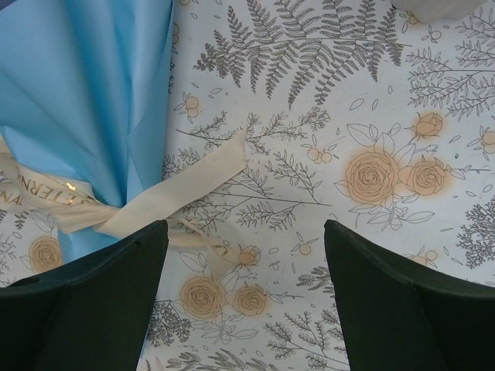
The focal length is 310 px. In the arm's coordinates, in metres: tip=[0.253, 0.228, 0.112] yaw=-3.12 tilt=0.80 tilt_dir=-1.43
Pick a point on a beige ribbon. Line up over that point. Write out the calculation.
Beige ribbon: at (69, 200)
Where the gripper would land: (261, 202)
Gap right in the picture ~ -0.136 m
Gap up in the picture ~ 0.004 m
Picture right, in the arm's axes = (cos(yaw), sin(yaw)) = (cos(-3.12), sin(-3.12)) = (-1.000, -0.022)
Picture up, in the arm's axes = (-sin(yaw), cos(yaw)) = (0.022, -1.000)
Move = gap right * picture right + gap up * picture up = -0.136 * (-1.000, -0.022) + 0.004 * (0.022, -1.000) = (0.136, -0.001) m
New position = tip + move = (0.253, 0.228) + (0.136, -0.001) = (0.389, 0.227) m
Length of the move = sqrt(0.136**2 + (-0.001)**2) = 0.136 m
Lined up already (within 0.02 m)? 0.136 >= 0.02, so no
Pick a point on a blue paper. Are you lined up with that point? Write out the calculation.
Blue paper: at (85, 65)
Where the gripper would land: (261, 202)
Gap right in the picture ~ -0.099 m
Gap up in the picture ~ 0.089 m
Picture right, in the arm's axes = (cos(yaw), sin(yaw)) = (cos(-3.12), sin(-3.12)) = (-1.000, -0.022)
Picture up, in the arm's axes = (-sin(yaw), cos(yaw)) = (0.022, -1.000)
Move = gap right * picture right + gap up * picture up = -0.099 * (-1.000, -0.022) + 0.089 * (0.022, -1.000) = (0.101, -0.087) m
New position = tip + move = (0.253, 0.228) + (0.101, -0.087) = (0.354, 0.141) m
Length of the move = sqrt(0.101**2 + (-0.087)**2) = 0.133 m
Lined up (within 0.02 m)? 0.133 >= 0.02, so no
